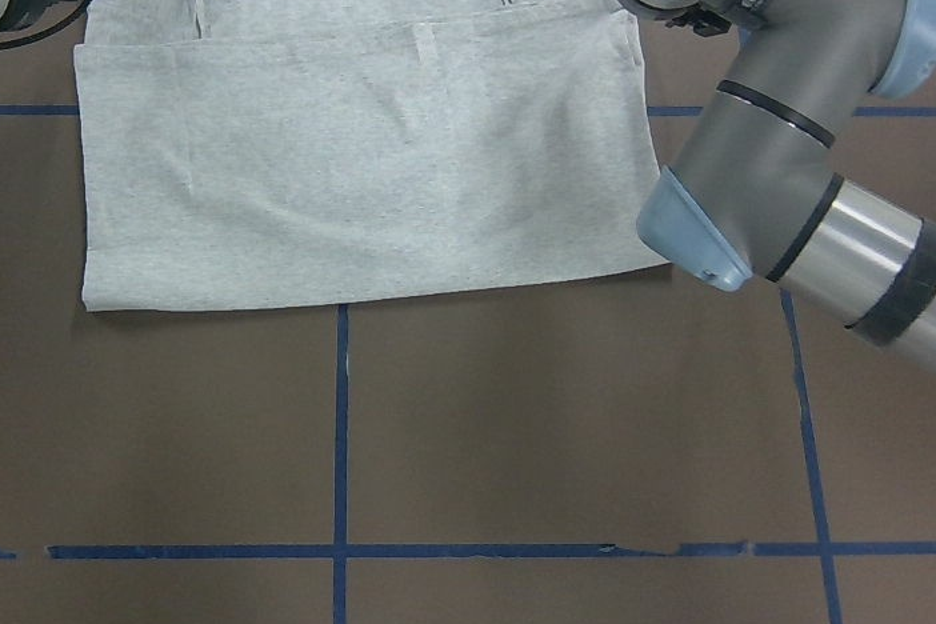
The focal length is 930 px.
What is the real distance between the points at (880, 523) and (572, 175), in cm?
38.5
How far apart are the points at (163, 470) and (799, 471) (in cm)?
53.6
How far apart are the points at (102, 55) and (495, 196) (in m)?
0.40
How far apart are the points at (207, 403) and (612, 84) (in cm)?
47.7
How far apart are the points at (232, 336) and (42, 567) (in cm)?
23.9
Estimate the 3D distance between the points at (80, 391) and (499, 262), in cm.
38.0
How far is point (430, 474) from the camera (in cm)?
78.3
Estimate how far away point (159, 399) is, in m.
0.80
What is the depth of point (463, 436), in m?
0.79
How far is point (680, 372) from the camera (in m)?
0.82
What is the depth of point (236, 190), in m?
0.85
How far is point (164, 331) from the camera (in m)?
0.82
